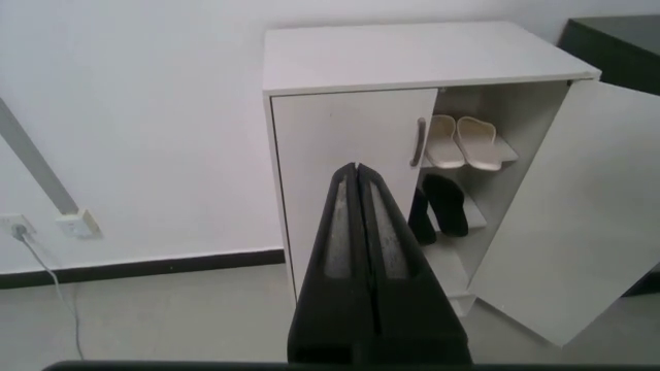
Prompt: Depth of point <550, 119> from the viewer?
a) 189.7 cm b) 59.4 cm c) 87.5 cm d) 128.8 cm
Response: b)

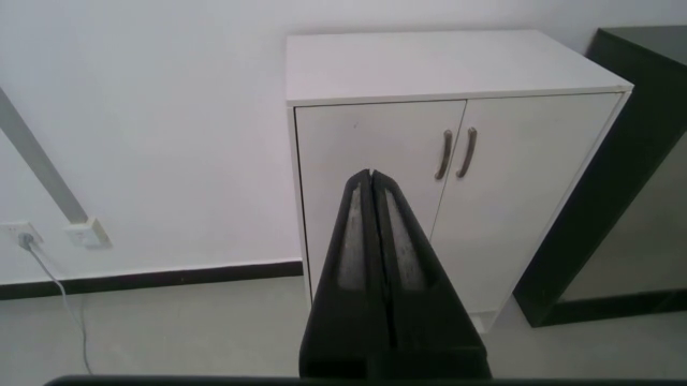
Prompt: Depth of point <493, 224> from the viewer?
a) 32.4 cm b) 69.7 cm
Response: b)

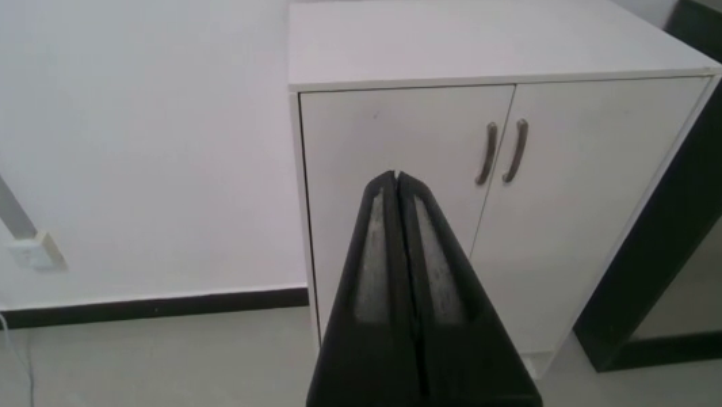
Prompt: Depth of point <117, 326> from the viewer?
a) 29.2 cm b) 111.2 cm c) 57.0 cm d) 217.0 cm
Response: b)

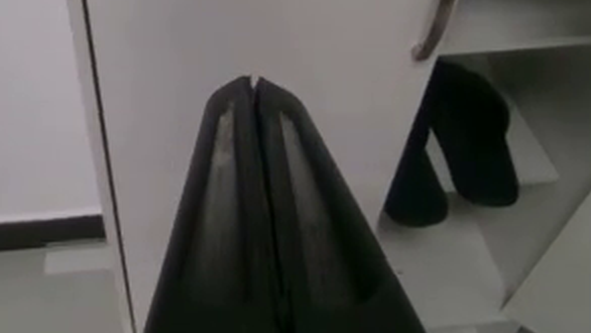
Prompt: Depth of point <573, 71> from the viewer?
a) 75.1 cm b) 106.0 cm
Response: a)

